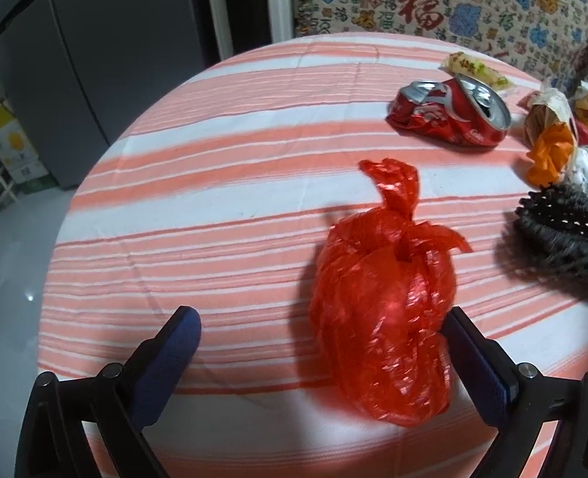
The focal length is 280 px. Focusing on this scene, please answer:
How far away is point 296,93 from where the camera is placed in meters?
0.210

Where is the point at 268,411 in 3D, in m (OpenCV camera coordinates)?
(-0.011, 0.064, 0.091)

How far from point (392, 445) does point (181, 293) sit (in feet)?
0.355

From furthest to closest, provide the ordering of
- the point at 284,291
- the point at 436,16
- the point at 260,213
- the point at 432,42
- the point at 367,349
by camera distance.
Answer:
the point at 436,16
the point at 432,42
the point at 260,213
the point at 284,291
the point at 367,349

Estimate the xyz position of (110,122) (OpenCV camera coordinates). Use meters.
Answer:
(-0.544, -0.328, 0.650)

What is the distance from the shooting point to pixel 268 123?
188mm

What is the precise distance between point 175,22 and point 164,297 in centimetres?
63.1

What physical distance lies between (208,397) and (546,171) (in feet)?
0.739

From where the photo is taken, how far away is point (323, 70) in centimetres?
23.7

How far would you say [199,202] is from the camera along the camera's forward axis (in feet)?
0.494

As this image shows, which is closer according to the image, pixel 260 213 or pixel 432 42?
pixel 260 213

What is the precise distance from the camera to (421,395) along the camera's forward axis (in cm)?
7.0

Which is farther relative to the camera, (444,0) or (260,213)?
(444,0)

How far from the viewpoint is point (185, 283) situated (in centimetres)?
12.4

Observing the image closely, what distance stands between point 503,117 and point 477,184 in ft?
0.186

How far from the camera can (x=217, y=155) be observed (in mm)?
172

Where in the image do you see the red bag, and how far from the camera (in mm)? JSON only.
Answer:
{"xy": [381, 316], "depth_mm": 73}

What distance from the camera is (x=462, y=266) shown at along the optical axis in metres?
0.117
